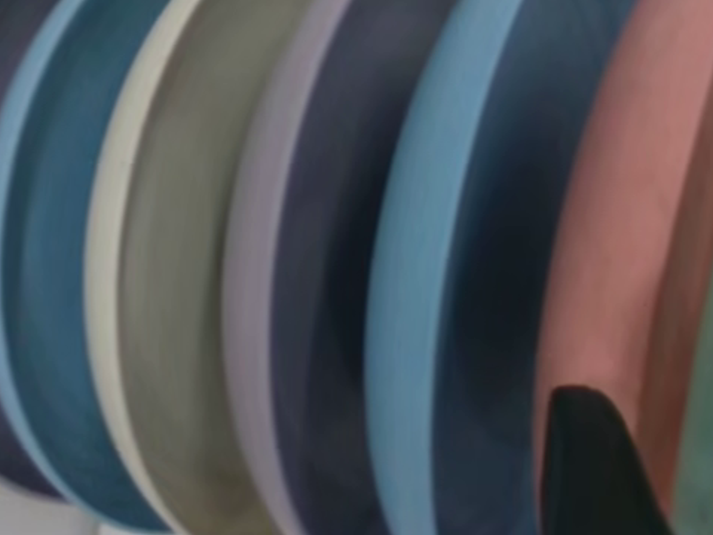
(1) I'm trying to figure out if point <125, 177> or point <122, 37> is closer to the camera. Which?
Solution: Point <125, 177>.
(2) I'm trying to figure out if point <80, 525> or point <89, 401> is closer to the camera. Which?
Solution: Point <89, 401>.
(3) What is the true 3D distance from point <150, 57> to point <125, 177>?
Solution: 31 mm.
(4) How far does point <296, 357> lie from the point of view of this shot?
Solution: 211 mm.
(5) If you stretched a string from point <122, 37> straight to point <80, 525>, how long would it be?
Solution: 314 mm.
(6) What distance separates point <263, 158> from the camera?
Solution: 204 mm.
